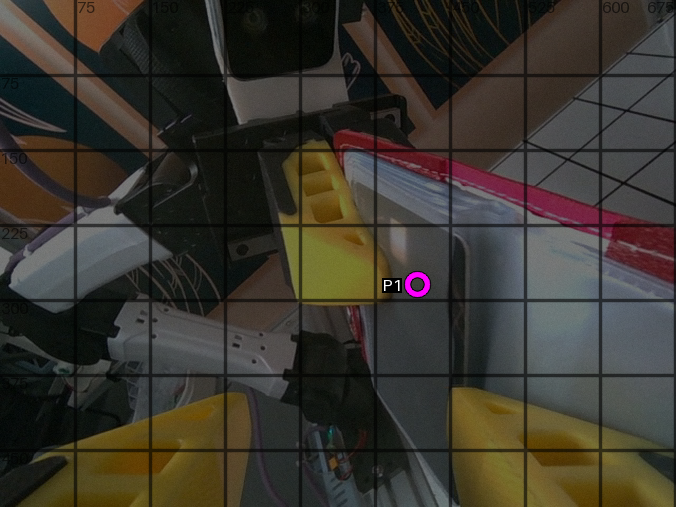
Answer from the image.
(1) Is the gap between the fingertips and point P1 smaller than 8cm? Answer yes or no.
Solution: yes
